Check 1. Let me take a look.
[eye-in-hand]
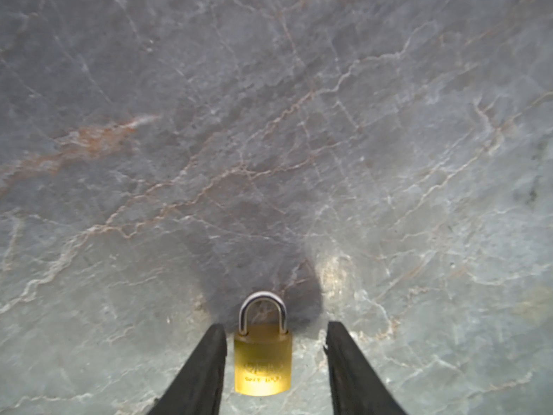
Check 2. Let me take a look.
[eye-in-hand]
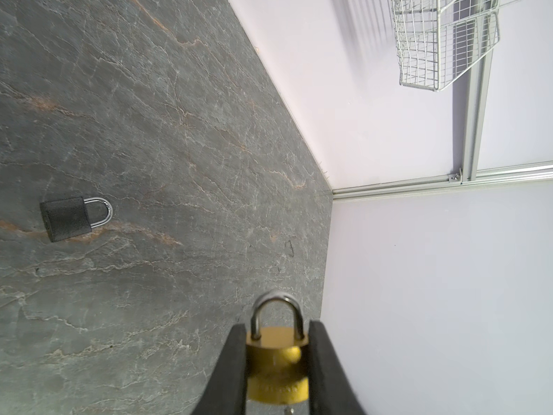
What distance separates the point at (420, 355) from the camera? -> 58.3 cm
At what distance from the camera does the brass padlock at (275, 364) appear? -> 7.4 cm
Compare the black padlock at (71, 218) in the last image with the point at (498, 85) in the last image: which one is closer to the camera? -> the black padlock at (71, 218) in the last image
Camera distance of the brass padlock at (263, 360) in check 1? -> 9.9 cm
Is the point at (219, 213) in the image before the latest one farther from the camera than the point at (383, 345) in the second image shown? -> no
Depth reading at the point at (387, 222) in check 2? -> 76.6 cm
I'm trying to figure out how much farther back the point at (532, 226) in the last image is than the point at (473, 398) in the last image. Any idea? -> 8.2 cm
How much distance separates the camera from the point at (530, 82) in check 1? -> 9.6 cm
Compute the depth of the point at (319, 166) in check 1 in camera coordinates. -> 9.6 cm
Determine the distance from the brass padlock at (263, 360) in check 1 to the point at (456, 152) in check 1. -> 11.3 cm
